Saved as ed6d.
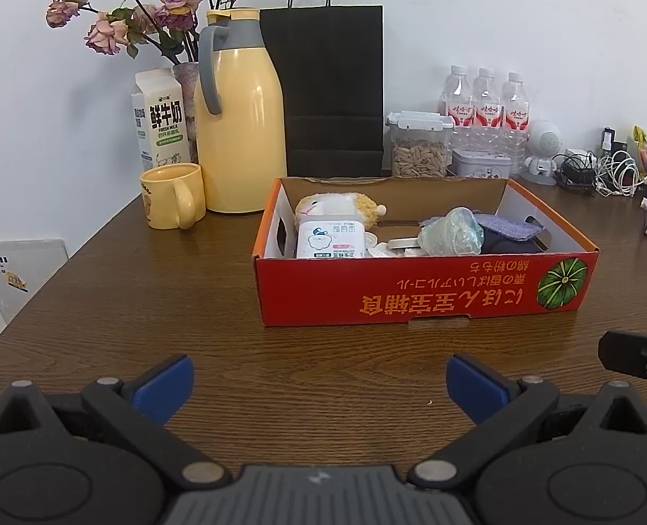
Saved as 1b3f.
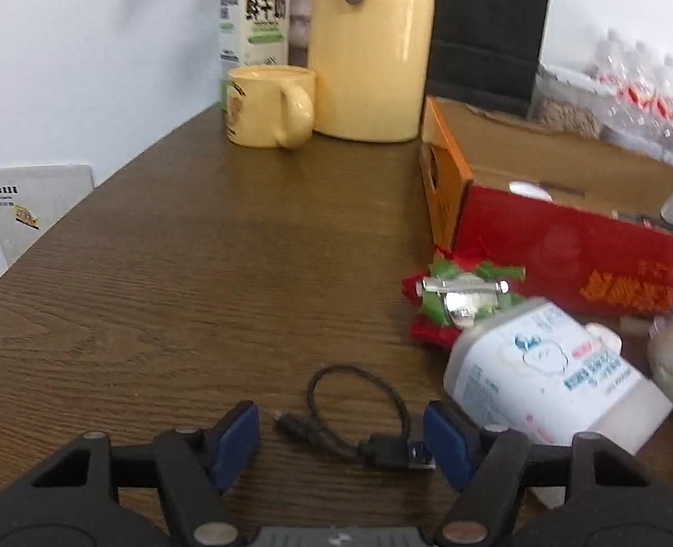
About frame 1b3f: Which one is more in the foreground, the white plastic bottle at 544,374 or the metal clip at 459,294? the white plastic bottle
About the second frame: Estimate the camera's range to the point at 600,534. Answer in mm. 48 mm
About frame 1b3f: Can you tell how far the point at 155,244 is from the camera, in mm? 267 mm
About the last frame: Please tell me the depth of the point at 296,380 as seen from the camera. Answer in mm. 184 mm
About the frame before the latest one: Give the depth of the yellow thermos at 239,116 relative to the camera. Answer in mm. 525 mm
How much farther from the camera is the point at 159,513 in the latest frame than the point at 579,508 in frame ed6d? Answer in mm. 81 mm
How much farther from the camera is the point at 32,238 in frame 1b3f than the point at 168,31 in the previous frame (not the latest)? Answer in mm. 315 mm
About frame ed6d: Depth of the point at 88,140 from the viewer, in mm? 784 mm
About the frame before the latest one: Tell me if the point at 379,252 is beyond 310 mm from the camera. yes
